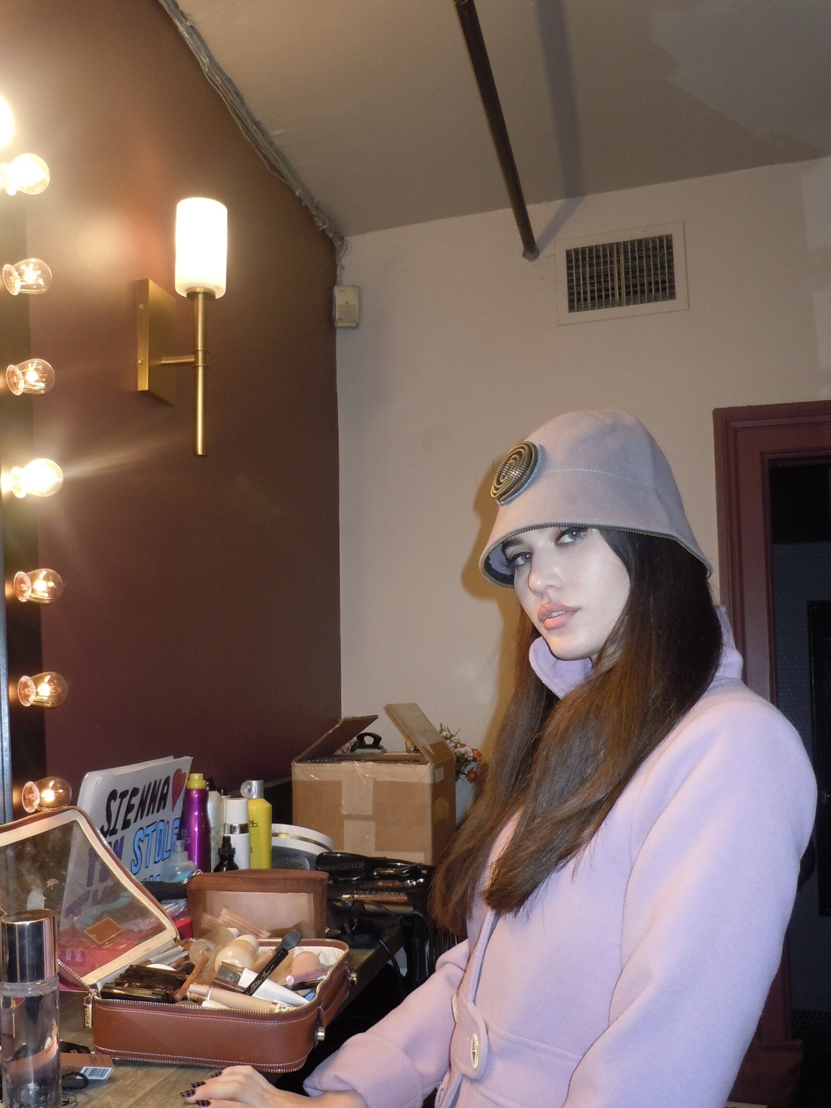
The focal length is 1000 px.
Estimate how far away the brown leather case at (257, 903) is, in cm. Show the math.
Opposite edges: (187, 901), (327, 904)
Real size ≈ 20.4 cm
Size in pixels = √((327 − 187)² + (904 − 901)²) = 140 px
Distance from the camera = focal length × real size / size in pixels = 1000 × 20.4 / 140 = 145.7 cm
